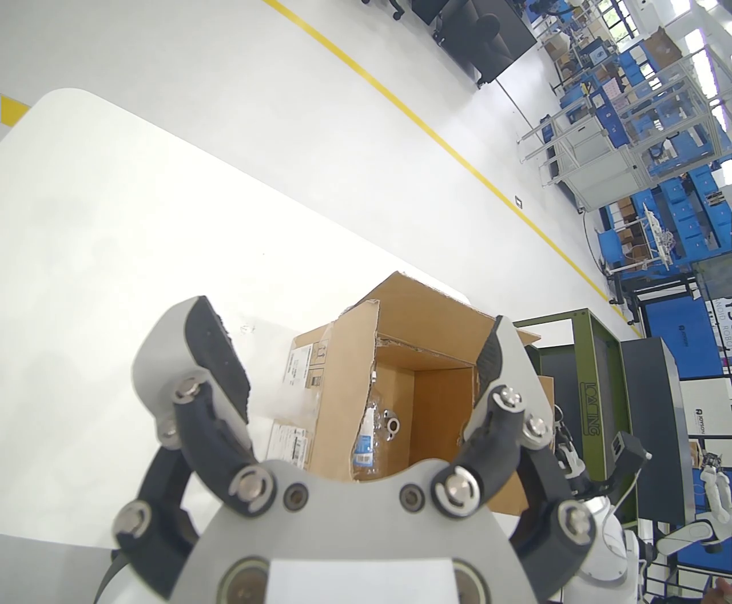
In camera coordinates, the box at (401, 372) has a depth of sixty centimetres.
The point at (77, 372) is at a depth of thirty-two centimetres.
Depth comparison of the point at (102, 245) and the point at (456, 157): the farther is the point at (456, 157).
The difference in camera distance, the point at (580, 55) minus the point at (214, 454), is three hundred seventy-eight centimetres.
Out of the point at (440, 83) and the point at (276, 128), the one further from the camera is the point at (440, 83).
